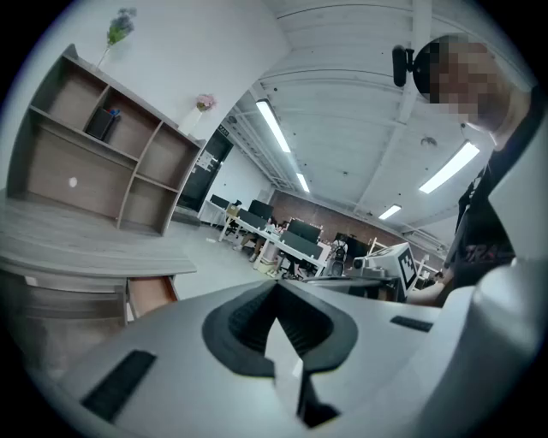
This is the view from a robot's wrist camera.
Q1. Say whether pixel (308, 138) is located less than 70 cm from the camera that shot this. Answer yes or no.
A1. no

Q2. Say whether pixel (319, 207) is located less than 100 cm from the camera that shot this. Answer yes or no.
A2. no

Q3. Say whether pixel (384, 283) is located less than 20 cm from the camera that shot this. Answer yes or no.
A3. yes

Q4. Say whether pixel (342, 229) is located less than 600 cm from the camera that shot this. Answer yes or no.
A4. yes

Q5. Say whether pixel (272, 161) is located less than 520 cm from the camera that shot this. Answer yes or no.
A5. yes

Q6. Say whether pixel (233, 280) is located less than 200 cm from the camera that shot this. Answer yes or no.
A6. yes

Q7. Report the depth value at pixel (394, 206). Use centimeters.
A7. approx. 155 cm

